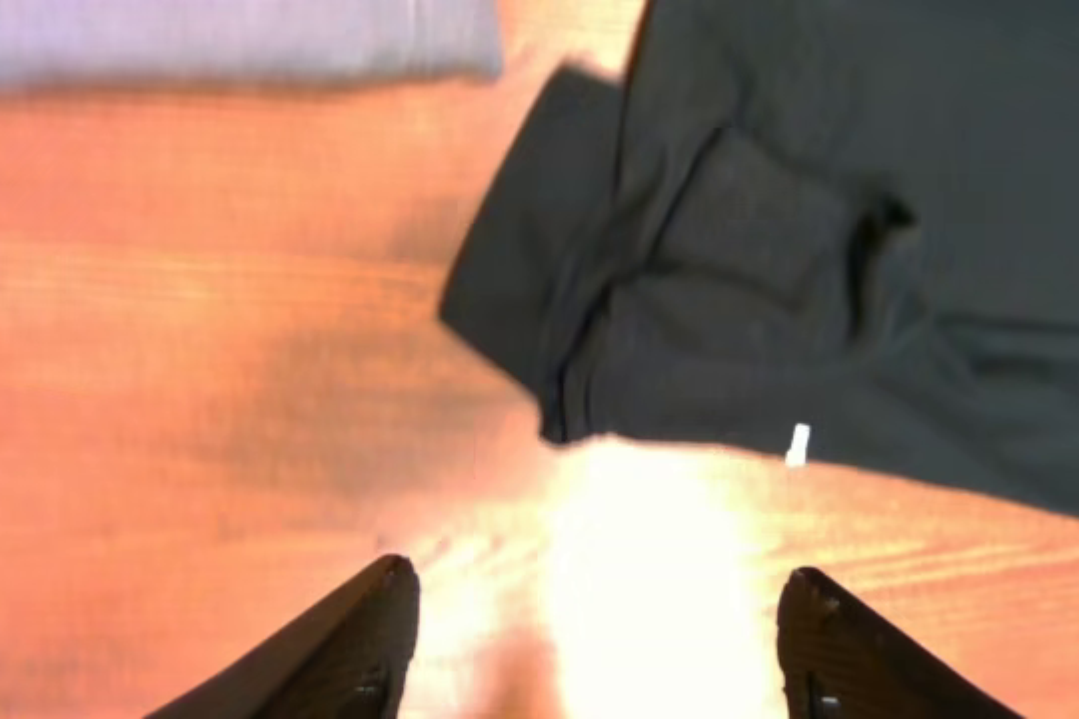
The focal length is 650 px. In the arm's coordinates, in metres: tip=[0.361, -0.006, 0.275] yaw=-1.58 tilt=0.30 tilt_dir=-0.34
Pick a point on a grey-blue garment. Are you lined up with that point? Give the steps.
Grey-blue garment: at (34, 40)
Going straight down, the gripper lands at: (553, 335)
Gap right in the image ≈ -0.218 m
Gap up in the image ≈ 0.132 m
Image right, in the arm's axes = (cos(yaw), sin(yaw)) = (cos(-1.58), sin(-1.58)) = (-0.009, -1.000)
Image up, in the arm's axes = (-sin(yaw), cos(yaw)) = (1.000, -0.009)
Move = gap right × image right + gap up × image up = -0.218 × (-0.009, -1.000) + 0.132 × (1.000, -0.009) = (0.134, 0.217) m
New position = tip + move = (0.361, -0.006) + (0.134, 0.217) = (0.495, 0.211) m
Distance to move = √(0.134² + 0.217²) = 0.255 m
Lined up (within 0.02 m)? 0.255 ≥ 0.02, so no
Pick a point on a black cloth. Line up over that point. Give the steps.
Black cloth: at (870, 232)
Going straight down, the gripper lands at: (553, 335)
Gap right in the image ≈ 0.186 m
Gap up in the image ≈ 0.062 m
Image right, in the arm's axes = (cos(yaw), sin(yaw)) = (cos(-1.58), sin(-1.58)) = (-0.009, -1.000)
Image up, in the arm's axes = (-sin(yaw), cos(yaw)) = (1.000, -0.009)
Move = gap right × image right + gap up × image up = 0.186 × (-0.009, -1.000) + 0.062 × (1.000, -0.009) = (0.060, -0.187) m
New position = tip + move = (0.361, -0.006) + (0.060, -0.187) = (0.421, -0.193) m
Distance to move = √(0.060² + (-0.187)²) = 0.196 m
Lined up already (within 0.02 m)? 0.196 ≥ 0.02, so no
